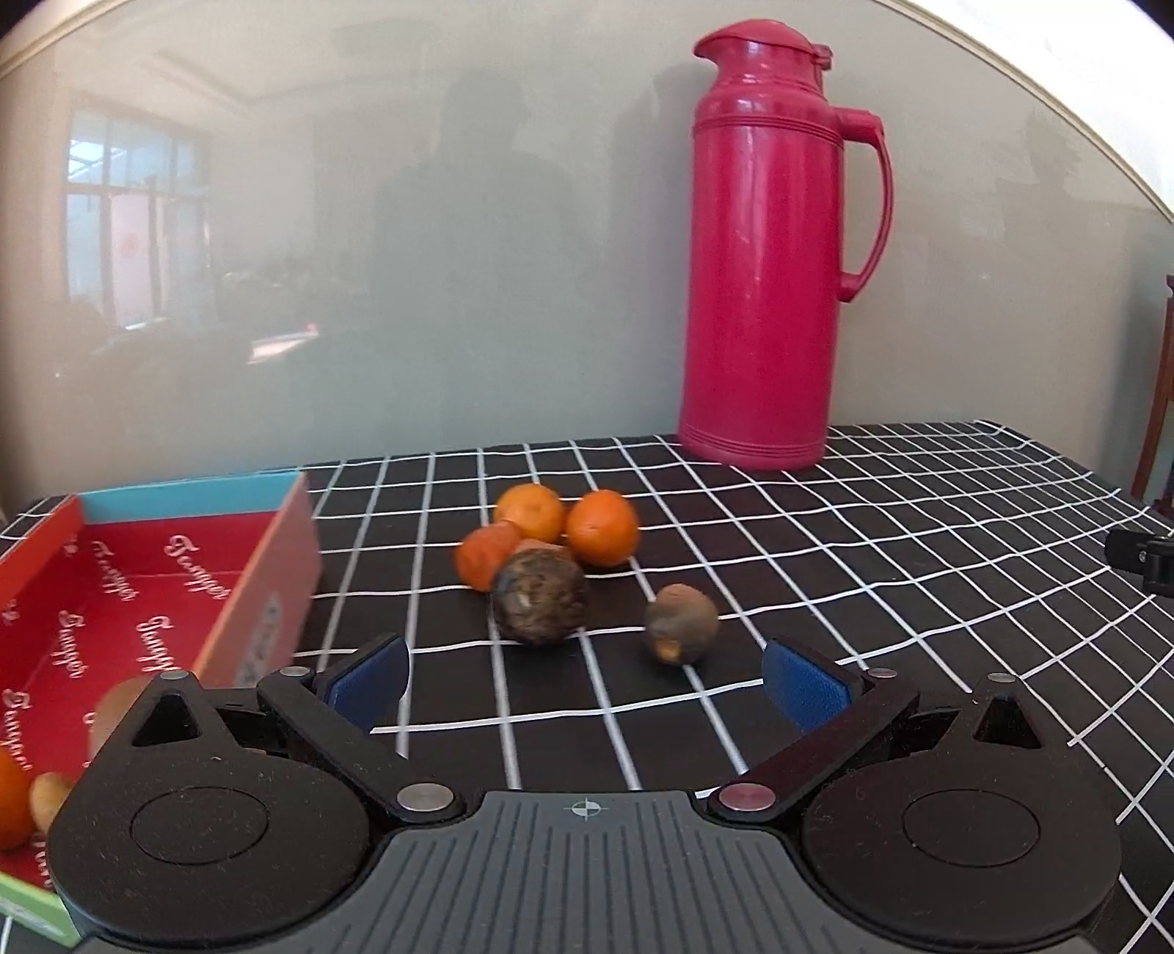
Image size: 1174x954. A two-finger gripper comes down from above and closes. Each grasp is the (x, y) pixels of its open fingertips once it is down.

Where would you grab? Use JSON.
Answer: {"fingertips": [[618, 638], [739, 652]]}

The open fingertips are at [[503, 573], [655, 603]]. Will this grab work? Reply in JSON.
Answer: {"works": false, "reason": "slips"}

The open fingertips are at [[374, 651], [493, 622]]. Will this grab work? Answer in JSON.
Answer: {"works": false, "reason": "finger_hits_object"}

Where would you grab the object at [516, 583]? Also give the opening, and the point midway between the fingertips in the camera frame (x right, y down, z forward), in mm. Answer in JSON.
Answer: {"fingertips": [[459, 608], [623, 644]], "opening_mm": 75, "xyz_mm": [-21, 50, 227]}

